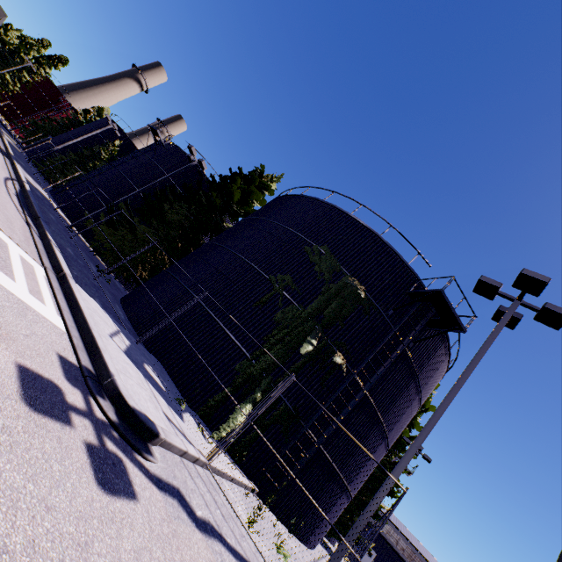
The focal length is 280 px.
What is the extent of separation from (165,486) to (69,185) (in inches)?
1165

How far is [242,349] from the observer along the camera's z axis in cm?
1176

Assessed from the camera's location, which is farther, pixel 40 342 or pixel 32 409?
pixel 40 342

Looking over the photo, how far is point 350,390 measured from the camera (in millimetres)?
12102

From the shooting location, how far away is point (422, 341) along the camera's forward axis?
14.6 metres

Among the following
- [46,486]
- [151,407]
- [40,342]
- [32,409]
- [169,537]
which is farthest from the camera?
[151,407]

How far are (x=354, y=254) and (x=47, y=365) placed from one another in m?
12.8

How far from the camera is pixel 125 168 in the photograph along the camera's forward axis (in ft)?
89.0

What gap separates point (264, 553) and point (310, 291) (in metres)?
9.08

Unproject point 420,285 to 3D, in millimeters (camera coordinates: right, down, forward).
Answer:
(7298, 253, 14734)

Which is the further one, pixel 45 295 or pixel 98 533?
pixel 45 295

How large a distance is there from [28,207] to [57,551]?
1317cm

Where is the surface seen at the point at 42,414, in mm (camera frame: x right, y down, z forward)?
(-2681, 1496, 3160)

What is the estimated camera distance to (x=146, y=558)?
118 inches

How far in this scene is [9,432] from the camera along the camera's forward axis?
256cm

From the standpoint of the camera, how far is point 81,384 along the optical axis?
14.9ft

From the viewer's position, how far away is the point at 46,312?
5.39 metres

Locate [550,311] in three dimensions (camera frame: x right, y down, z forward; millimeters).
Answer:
(7947, 895, 8297)

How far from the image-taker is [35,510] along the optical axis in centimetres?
225

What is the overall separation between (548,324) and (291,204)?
13149 millimetres

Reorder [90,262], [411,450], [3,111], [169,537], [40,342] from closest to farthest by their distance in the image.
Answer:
[169,537]
[40,342]
[411,450]
[90,262]
[3,111]

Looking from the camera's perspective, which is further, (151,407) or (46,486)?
(151,407)

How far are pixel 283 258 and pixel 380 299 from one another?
5.23 meters
